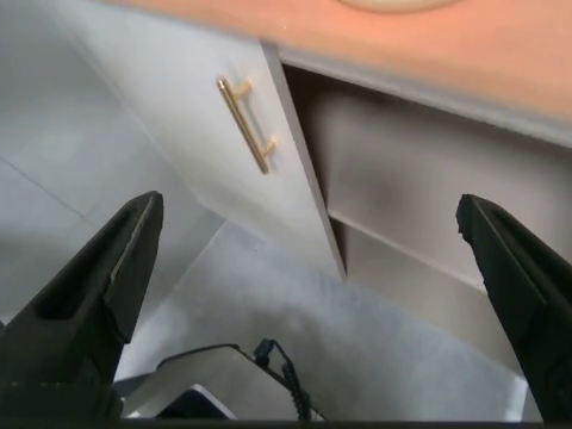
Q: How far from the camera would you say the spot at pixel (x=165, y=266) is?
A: Roughly 1047 mm.
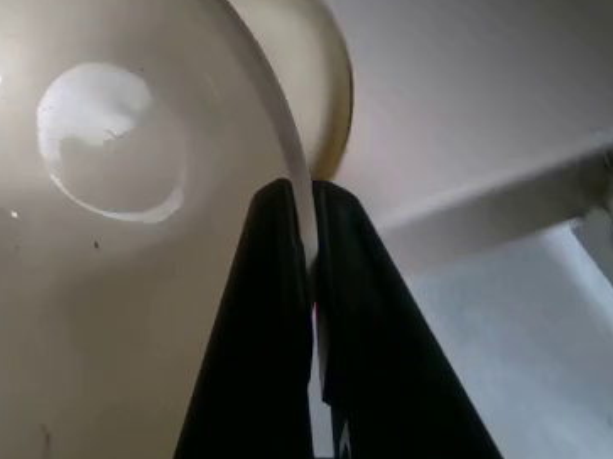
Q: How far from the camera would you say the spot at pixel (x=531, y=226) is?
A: Roughly 499 mm.
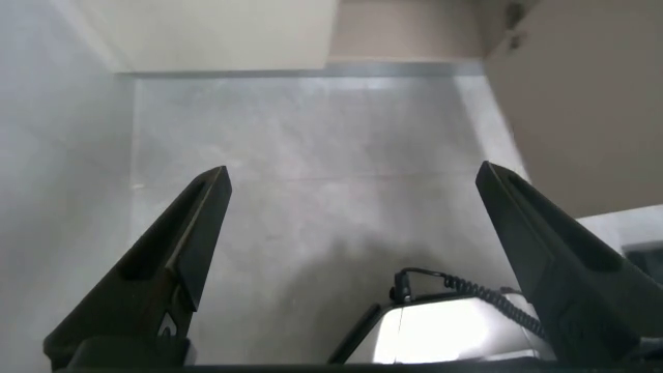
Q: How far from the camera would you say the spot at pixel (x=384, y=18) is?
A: Roughly 778 mm.
